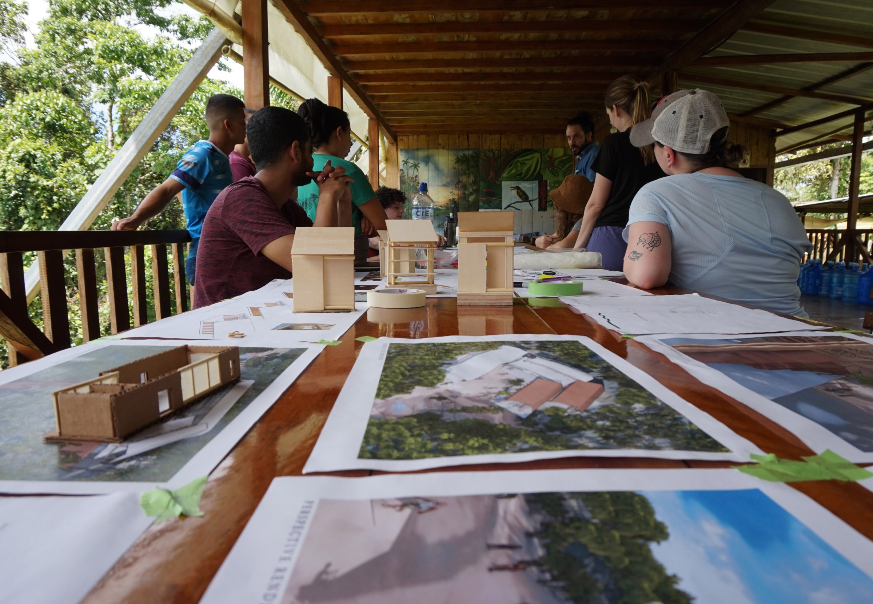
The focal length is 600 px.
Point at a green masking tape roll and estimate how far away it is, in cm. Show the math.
Pixel: (555, 288)
Edges: (527, 288), (581, 288)
Size in pixels = 581 − 527 = 54 px
True size ≈ 11.9 cm
Depth = focal length × true size ÷ size in pixels = 600 × 11.9 ÷ 54 = 132.2 cm
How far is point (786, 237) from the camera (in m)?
1.35
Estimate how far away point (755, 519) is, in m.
0.44
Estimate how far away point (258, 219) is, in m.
1.54
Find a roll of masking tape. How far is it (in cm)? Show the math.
Pixel: (395, 298)
Edges: (367, 298), (425, 298)
Size in pixels = 425 − 367 = 58 px
True size ≈ 11.2 cm
Depth = focal length × true size ÷ size in pixels = 600 × 11.2 ÷ 58 = 115.9 cm
